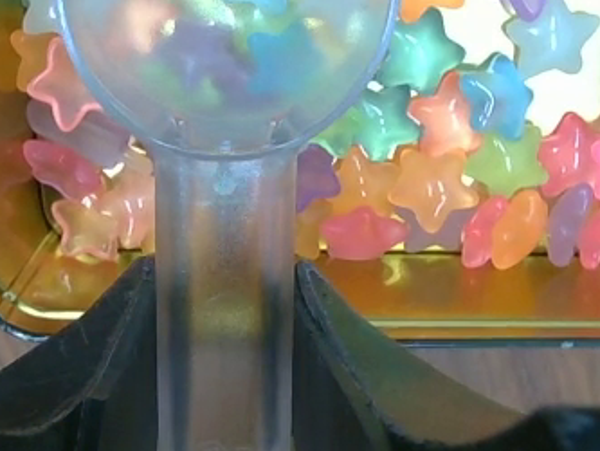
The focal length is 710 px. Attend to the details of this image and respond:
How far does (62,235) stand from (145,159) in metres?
0.031

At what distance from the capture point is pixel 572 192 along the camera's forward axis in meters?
0.187

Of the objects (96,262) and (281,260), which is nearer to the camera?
(281,260)

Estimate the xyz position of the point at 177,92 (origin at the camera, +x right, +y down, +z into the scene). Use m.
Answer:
(-0.021, -0.022, 0.117)

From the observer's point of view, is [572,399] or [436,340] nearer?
[436,340]

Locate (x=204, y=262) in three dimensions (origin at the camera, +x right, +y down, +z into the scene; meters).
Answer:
(-0.017, 0.006, 0.122)

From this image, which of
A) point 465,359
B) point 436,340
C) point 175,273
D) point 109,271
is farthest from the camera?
point 465,359

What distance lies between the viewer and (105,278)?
182 mm

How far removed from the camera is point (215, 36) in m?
0.115

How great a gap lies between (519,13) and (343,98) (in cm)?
7.1

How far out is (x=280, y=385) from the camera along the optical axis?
0.428ft

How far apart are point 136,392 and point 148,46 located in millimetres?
57

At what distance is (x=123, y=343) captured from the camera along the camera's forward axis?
0.097 metres

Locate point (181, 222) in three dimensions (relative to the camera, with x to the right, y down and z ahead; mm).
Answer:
(-21, 0, 121)

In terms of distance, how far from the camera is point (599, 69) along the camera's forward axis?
177 mm

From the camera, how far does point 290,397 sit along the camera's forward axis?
5.22 inches

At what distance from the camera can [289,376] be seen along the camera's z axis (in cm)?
13.2

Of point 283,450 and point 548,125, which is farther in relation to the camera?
point 548,125

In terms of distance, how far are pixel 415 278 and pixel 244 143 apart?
0.269 ft

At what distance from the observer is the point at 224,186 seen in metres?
0.121

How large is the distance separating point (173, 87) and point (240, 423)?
60 mm

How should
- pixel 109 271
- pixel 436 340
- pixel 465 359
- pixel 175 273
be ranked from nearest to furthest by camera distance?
pixel 175 273 → pixel 436 340 → pixel 109 271 → pixel 465 359

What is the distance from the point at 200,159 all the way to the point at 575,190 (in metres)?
0.110
